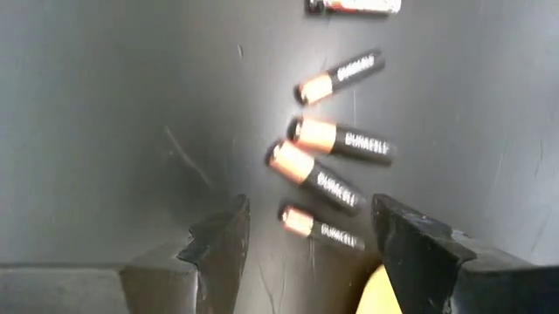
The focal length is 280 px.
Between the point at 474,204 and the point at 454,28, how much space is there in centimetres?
10.5

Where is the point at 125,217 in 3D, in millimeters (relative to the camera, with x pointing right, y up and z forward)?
(-74, -28, 134)

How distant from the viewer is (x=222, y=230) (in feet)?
0.249

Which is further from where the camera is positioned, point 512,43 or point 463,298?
point 512,43

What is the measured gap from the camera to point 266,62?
0.141 metres

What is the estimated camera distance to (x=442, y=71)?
16.2 cm

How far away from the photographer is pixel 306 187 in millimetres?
151

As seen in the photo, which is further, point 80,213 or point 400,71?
point 400,71

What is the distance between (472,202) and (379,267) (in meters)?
0.072

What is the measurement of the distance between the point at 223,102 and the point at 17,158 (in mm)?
93

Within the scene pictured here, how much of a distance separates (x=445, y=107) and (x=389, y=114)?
37 millimetres

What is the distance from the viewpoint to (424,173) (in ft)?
0.539

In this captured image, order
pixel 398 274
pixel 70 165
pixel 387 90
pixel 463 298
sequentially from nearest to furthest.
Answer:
1. pixel 463 298
2. pixel 398 274
3. pixel 70 165
4. pixel 387 90

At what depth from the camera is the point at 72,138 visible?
127 millimetres

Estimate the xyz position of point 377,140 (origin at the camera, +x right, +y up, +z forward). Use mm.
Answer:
(49, 9, 144)

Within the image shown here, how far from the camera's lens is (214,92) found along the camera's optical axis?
0.138 m

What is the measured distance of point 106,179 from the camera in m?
0.131

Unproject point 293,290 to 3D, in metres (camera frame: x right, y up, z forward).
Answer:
(0.007, -0.072, 0.153)

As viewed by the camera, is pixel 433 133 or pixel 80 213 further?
pixel 433 133

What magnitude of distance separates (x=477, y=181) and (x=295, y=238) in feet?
0.386

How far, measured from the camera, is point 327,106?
148 mm

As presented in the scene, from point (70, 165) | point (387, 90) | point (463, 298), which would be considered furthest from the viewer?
point (387, 90)

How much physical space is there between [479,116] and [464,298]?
14.6cm
